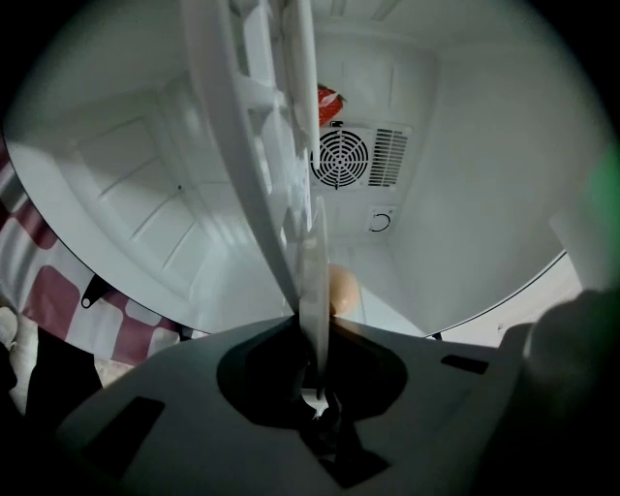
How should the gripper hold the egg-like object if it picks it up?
Gently, with low grip force
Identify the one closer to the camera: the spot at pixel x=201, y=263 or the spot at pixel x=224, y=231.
spot at pixel x=201, y=263
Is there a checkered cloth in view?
Yes, there is
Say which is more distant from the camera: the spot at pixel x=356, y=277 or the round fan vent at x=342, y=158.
spot at pixel x=356, y=277
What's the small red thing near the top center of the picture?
It looks like a shiny red packet or wrapper.
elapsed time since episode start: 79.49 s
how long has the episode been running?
79.49 s
